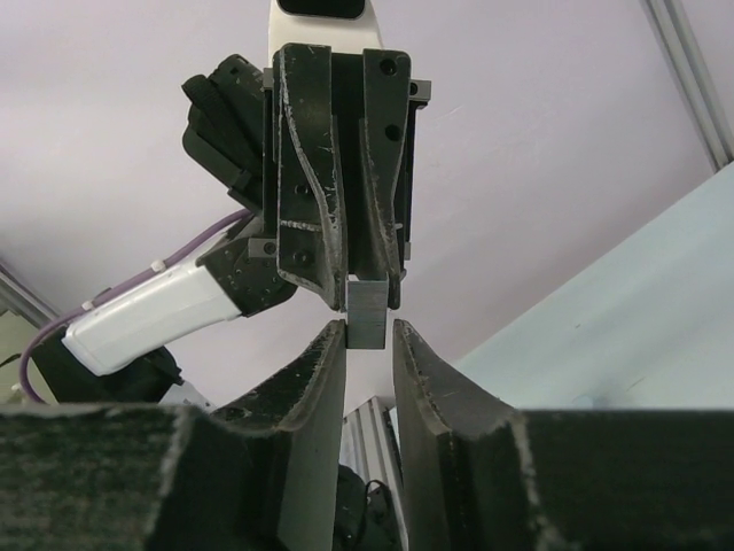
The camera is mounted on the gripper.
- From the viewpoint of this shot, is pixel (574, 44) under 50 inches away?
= Yes
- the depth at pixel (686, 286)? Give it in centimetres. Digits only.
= 58.4
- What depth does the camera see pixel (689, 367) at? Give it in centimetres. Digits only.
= 51.1
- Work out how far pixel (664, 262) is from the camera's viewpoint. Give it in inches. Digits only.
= 24.9
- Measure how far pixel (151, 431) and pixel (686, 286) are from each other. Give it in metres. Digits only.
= 0.699
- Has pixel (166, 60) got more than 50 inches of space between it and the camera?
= No
